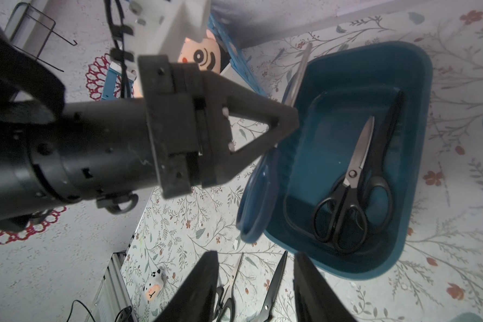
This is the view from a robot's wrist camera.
- Could you estimate how far the scissors near (226, 303) is from the fingertips of the gripper?
[A] 12.6 cm
[B] 27.2 cm
- B
